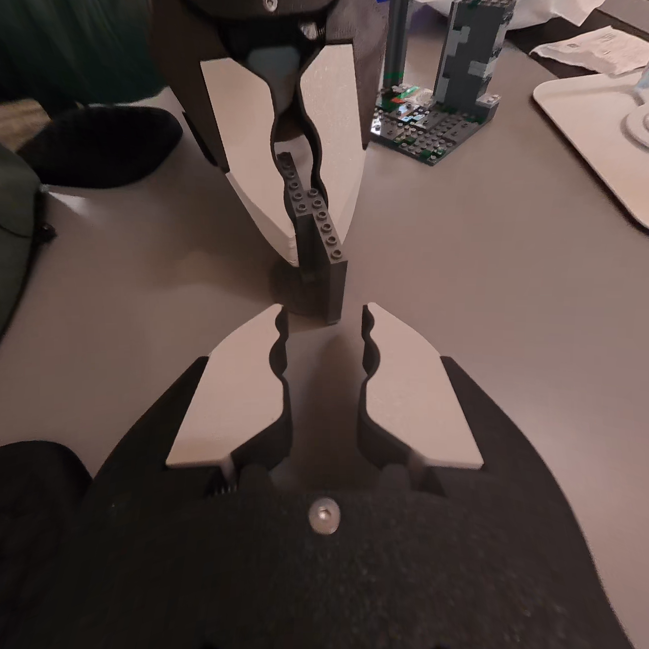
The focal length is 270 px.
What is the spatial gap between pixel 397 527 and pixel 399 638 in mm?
13

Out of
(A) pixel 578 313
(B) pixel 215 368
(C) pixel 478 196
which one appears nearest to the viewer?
(B) pixel 215 368

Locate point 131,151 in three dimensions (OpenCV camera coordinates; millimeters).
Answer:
(-197, -176, 278)

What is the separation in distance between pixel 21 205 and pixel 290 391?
0.289 meters

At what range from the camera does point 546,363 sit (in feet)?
0.503

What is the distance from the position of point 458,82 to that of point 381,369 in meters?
0.315

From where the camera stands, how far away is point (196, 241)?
0.754 ft

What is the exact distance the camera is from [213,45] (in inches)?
4.38

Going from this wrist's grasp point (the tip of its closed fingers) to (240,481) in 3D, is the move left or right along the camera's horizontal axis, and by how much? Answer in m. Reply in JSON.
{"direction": "left", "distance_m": 0.018}

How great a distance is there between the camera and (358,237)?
213 mm

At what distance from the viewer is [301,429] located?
0.493ft

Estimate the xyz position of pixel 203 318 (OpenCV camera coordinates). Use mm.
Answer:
(-86, -4, 192)

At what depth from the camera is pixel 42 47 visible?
8.03 inches

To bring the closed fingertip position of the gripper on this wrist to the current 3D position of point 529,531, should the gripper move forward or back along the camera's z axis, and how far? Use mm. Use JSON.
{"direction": "back", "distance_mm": 93}

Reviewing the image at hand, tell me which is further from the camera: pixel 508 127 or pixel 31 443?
pixel 508 127

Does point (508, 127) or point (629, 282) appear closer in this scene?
point (629, 282)

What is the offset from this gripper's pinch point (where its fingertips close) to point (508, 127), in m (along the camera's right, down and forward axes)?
(0.175, -0.178, 0.115)

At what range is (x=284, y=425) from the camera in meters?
0.072

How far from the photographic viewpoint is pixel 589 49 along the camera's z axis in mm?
297

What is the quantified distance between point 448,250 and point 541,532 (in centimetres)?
18.1

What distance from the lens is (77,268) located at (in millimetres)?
229

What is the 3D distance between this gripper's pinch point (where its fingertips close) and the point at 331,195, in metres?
0.057

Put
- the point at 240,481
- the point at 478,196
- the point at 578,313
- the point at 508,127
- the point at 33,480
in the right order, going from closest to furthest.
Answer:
the point at 240,481 → the point at 33,480 → the point at 578,313 → the point at 478,196 → the point at 508,127

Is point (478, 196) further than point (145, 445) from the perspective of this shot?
Yes

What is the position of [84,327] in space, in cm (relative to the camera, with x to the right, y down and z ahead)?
(-17.5, 0.2, 19.9)

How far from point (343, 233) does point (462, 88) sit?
0.237m

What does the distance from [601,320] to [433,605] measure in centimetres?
19.7
